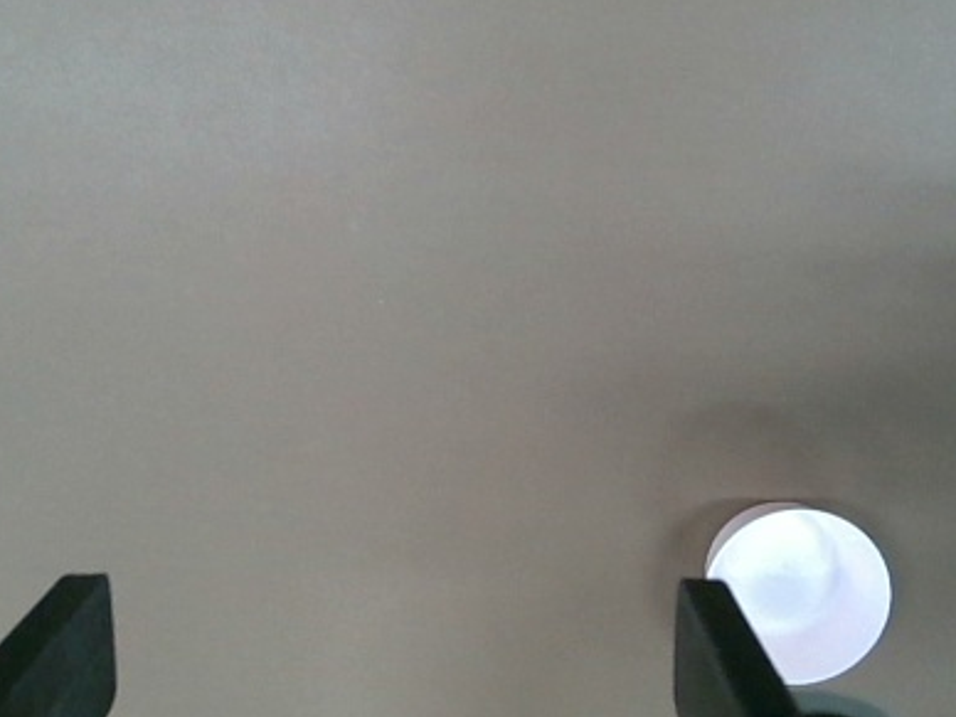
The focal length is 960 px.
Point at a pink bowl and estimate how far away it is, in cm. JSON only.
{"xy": [794, 585], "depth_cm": 63.4}
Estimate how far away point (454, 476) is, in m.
0.643
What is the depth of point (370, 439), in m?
0.643
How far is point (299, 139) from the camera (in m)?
0.619
